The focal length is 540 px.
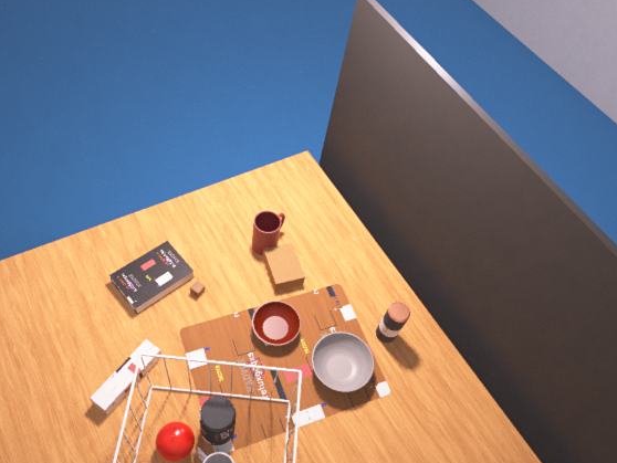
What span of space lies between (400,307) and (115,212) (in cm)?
170.6

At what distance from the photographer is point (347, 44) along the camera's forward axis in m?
1.443

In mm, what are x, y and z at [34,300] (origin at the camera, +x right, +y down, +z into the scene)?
(-670, 168, 1307)

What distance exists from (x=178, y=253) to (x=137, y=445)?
1.573 feet

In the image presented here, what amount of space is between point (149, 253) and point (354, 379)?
0.608 m

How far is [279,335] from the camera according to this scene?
4.388 ft

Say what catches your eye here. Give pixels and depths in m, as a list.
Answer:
- box (124, 378): 1.191 m
- book (152, 276): 1.349 m
- mug (267, 224): 1.466 m

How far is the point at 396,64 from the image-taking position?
130.1cm

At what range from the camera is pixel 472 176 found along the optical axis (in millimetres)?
1212

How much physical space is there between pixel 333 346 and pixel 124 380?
1.628 feet

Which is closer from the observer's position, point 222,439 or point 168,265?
point 222,439

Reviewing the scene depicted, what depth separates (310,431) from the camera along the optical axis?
1.219m

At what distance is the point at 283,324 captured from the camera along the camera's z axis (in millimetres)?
1356

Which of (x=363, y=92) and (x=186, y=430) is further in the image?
(x=363, y=92)

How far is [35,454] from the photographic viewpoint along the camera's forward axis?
1112 millimetres

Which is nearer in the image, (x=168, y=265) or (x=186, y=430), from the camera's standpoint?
(x=186, y=430)

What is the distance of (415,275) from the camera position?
156.3 cm

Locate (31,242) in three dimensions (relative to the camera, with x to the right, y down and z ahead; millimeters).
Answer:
(-1232, 50, 2384)
